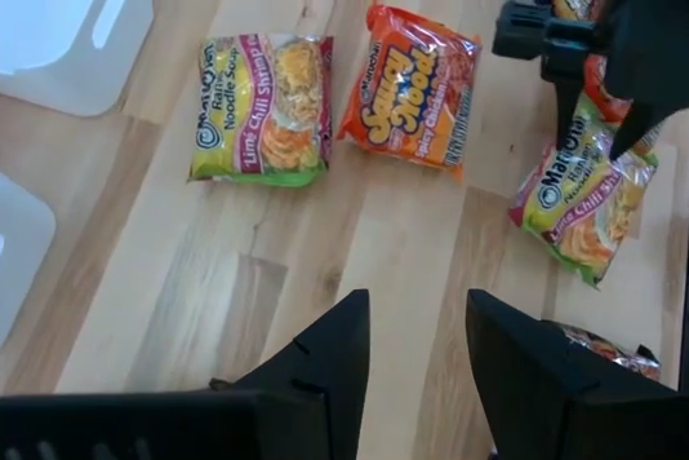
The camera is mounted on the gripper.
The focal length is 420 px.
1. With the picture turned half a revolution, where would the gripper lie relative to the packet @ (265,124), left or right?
Left.
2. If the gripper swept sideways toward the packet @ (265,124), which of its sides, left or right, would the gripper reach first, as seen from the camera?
Right.
